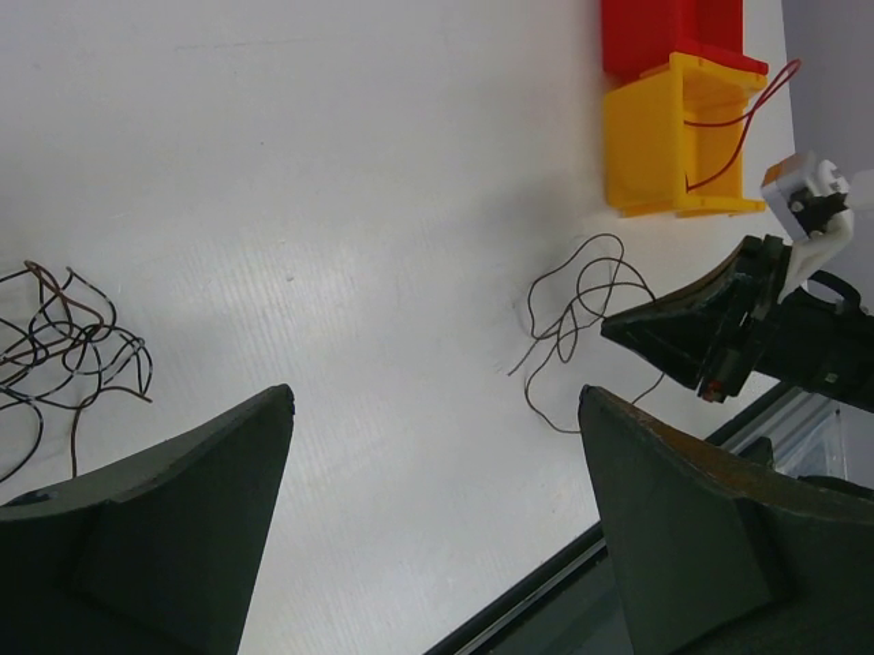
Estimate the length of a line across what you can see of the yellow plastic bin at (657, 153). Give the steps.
Real size ~ 12.3 cm
Opposite edges: (682, 214), (686, 55)
Size in pixels = sqrt((686 - 682)**2 + (214 - 55)**2) = 159 px
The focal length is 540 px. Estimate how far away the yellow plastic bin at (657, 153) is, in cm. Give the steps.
Depth = focal length * real size / size in pixels = 540 * 12.3 / 159 = 41.8 cm
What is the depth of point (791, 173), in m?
0.285
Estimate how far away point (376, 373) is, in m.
0.371
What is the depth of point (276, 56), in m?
0.320
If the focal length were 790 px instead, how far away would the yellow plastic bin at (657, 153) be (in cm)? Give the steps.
Depth = focal length * real size / size in pixels = 790 * 12.3 / 159 = 61.1 cm
